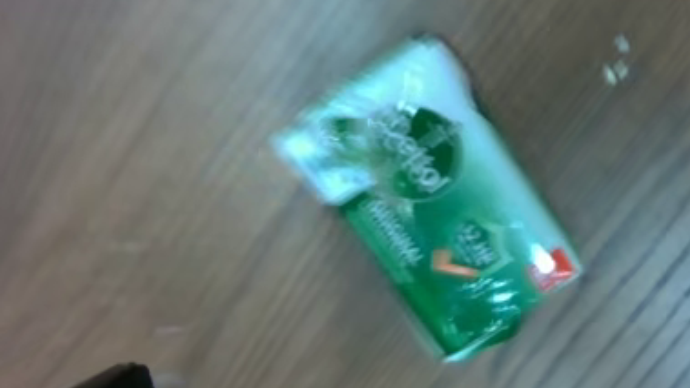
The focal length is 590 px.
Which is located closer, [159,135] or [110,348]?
[159,135]

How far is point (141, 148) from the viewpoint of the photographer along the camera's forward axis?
0.209 metres

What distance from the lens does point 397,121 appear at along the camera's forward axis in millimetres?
166

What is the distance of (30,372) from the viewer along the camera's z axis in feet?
0.791

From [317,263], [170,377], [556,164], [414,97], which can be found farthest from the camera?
[170,377]

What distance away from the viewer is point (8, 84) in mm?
209

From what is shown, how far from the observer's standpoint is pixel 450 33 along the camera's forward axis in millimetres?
182

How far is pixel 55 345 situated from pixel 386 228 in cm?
14.1

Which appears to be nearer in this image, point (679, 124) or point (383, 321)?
point (679, 124)

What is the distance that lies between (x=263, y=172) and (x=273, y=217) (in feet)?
0.053

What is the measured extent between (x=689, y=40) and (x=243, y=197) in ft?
0.505

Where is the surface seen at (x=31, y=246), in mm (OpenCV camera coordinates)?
(-109, 18, 226)

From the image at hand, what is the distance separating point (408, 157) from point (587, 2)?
0.244 ft

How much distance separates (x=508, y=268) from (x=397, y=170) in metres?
0.045

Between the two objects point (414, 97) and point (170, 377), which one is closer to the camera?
point (414, 97)

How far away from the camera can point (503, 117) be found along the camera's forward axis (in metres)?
0.186

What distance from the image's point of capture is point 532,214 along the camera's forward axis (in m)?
0.169

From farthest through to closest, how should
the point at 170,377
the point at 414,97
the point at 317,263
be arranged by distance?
1. the point at 170,377
2. the point at 317,263
3. the point at 414,97

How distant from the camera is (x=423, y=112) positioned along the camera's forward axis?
0.165m

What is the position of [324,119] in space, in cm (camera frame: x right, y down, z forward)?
(-0.5, -2.1, 17.0)

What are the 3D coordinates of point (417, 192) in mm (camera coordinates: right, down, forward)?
(21, -1, 170)

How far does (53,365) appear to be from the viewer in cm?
23.8

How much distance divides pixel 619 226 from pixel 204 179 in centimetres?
14.2
